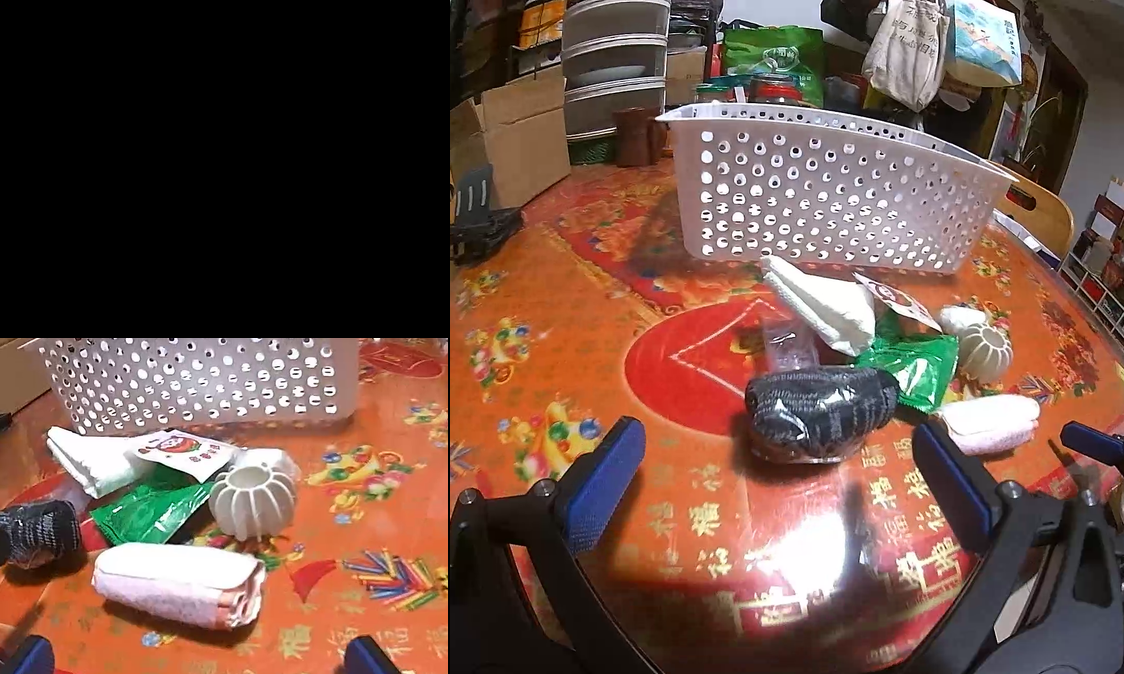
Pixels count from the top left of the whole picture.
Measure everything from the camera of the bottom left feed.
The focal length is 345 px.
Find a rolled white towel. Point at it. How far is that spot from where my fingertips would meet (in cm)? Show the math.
Where the fingertips would meet: pixel (201, 632), depth ≈ 12.9 cm
Rolled white towel: pixel (178, 584), depth ≈ 13.5 cm
Forward = object depth - fingertip depth = 13.5 - 12.9 = 0.6 cm
Right of the fingertips ≈ -0.9 cm
Down from the fingertips ≈ -1.8 cm
Straight-line distance = sqrt(forward^2 + right^2 + down^2) = sqrt(0.6^2 + (-0.9)^2 + (-1.8)^2) = 2.1 cm
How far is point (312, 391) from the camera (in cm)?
22.3
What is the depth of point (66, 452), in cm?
21.9
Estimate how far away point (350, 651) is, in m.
0.105
